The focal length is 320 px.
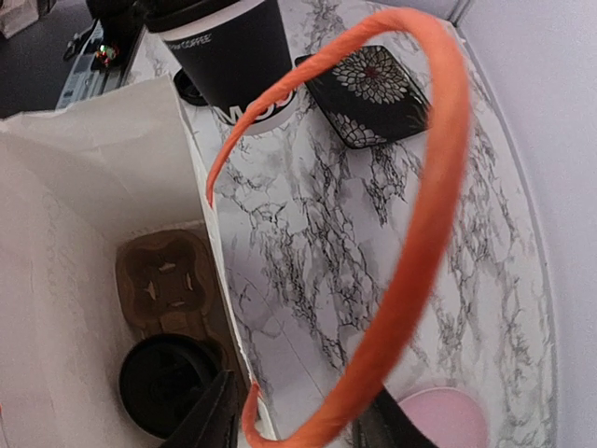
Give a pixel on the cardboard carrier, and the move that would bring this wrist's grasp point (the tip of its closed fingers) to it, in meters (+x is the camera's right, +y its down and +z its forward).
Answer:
(168, 275), offset (-0.146, 0.012, 0.265)

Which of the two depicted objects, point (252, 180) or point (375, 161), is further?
point (375, 161)

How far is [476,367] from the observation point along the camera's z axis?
374 millimetres

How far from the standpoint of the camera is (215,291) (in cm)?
32.2

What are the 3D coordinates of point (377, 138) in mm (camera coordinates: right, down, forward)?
(127, -122, 449)

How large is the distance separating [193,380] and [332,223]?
264 mm

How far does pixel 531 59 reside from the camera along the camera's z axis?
0.463 metres

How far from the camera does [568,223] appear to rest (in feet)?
1.369

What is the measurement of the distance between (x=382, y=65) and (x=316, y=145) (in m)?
0.220

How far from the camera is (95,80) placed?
1.442ft

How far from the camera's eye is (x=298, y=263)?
0.390m

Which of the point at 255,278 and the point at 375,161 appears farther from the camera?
the point at 375,161

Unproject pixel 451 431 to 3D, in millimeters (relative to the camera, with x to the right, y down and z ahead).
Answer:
(217, 283, 333)

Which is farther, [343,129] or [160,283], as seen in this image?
[343,129]

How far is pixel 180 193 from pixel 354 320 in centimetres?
25.0

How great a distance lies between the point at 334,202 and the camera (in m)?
0.424

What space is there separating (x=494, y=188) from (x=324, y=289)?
1.175 feet

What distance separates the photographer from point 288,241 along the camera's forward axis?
397mm
